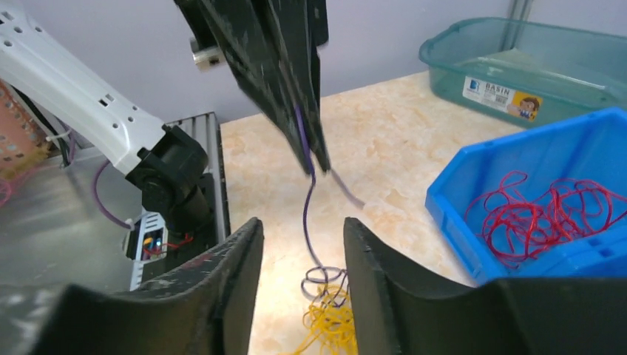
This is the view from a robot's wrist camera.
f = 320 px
distance from the surface at (356, 210) to the surface at (336, 289) is roughly 12.4cm
Between the surface at (300, 305) and the surface at (378, 185), the distance is 21.6cm.
Of the surface at (356, 210) and the surface at (4, 150), the one sitting further away is the surface at (4, 150).
